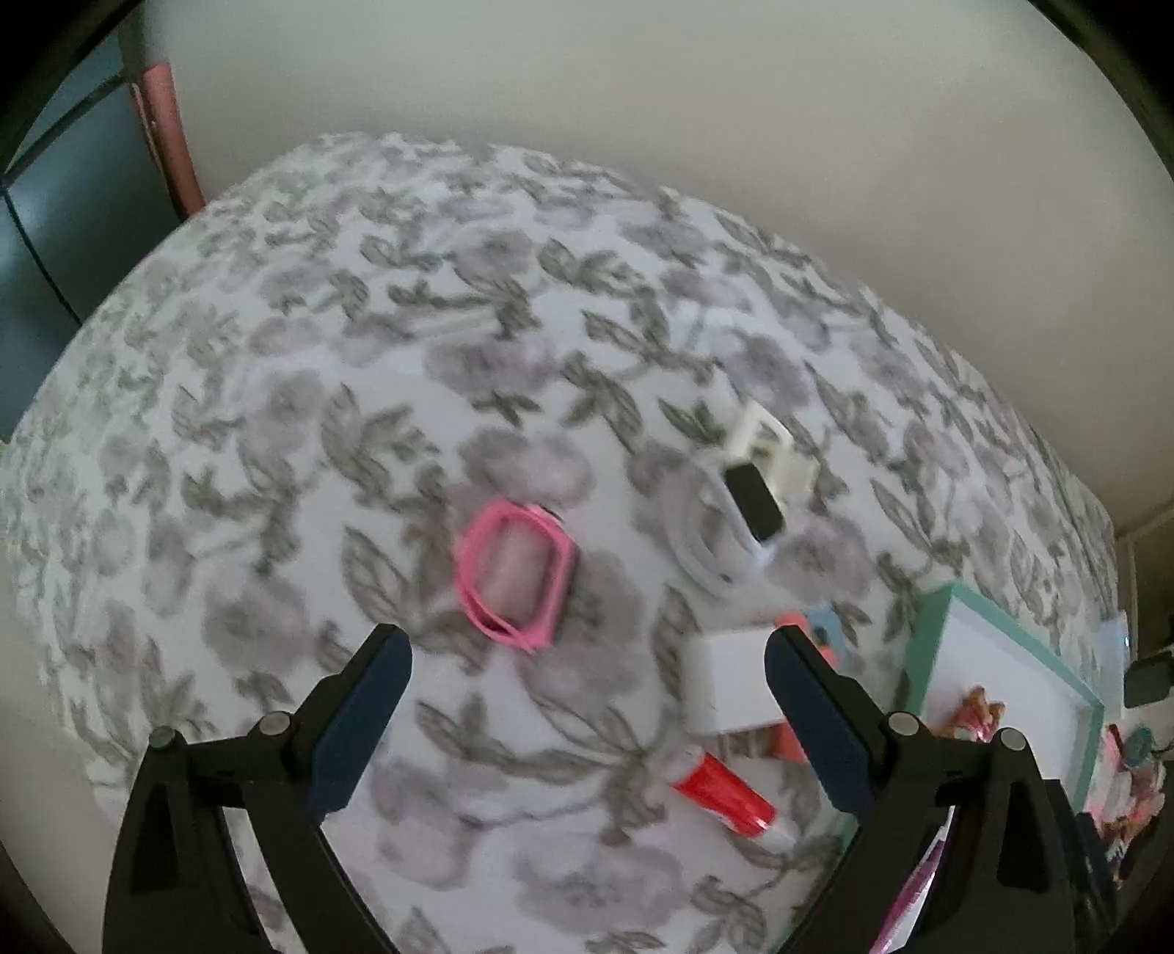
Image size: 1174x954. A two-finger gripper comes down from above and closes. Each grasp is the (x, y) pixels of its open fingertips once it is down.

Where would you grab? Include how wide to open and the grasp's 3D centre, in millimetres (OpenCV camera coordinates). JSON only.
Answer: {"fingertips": [[442, 553], [588, 594]], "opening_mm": 69, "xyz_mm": [-32, 31, 198]}

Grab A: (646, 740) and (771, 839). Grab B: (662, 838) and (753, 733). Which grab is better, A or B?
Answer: A

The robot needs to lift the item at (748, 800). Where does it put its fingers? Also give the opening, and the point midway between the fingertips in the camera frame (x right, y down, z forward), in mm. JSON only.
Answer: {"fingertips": [[686, 827], [745, 756]], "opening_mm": 42, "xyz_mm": [58, 126, 163]}

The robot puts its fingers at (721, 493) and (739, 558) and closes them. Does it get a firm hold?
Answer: No

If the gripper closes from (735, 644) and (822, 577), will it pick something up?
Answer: No

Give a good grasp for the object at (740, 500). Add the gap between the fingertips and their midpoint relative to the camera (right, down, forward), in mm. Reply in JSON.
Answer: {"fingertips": [[707, 451], [751, 606]], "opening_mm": 78, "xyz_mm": [67, 10, 201]}

